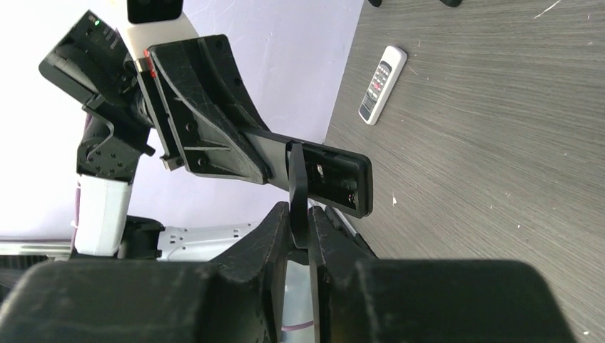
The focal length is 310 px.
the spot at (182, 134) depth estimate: 24.1 centimeters.
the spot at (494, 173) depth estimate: 33.2 centimeters.
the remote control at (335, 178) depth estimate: 17.1 centimeters.
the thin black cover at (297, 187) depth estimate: 13.9 centimeters.
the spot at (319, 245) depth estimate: 9.0 centimeters.
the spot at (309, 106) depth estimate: 81.1 centimeters.
